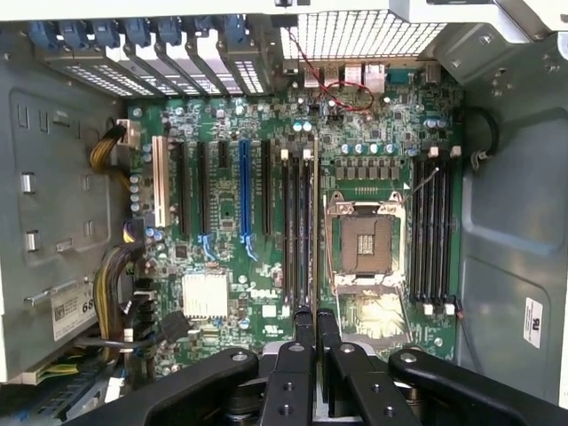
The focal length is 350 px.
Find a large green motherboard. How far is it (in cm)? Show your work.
Location: (290, 208)
Endpoints: (145, 229), (460, 211)
Size in the image = sqrt((460 - 145)^2 + (229 - 211)^2) = 316 px
Real size: about 30.6 cm
Distance = focal length * real size / size in the image = 350 * 30.6 / 316 = 33.9 cm
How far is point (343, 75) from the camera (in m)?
0.315
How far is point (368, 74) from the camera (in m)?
0.296
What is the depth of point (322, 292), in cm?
34.5
